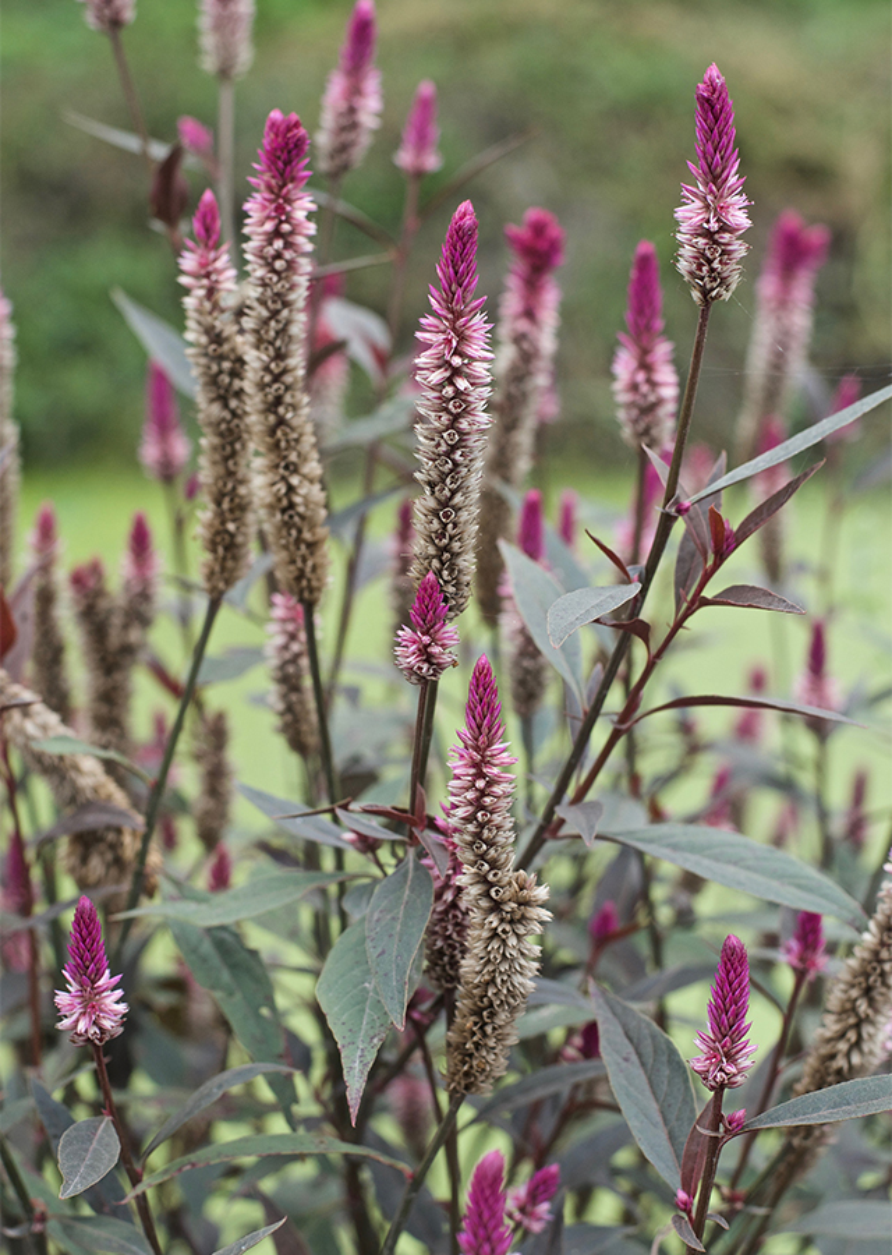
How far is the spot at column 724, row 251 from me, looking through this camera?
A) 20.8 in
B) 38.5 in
A
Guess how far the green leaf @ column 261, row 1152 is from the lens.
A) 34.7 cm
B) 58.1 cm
B
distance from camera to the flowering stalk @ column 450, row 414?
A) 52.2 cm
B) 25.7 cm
A
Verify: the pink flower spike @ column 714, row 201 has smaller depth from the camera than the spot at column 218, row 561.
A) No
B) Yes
B
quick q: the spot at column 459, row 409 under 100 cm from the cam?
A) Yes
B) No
A
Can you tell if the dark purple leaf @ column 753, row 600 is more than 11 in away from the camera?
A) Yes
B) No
A
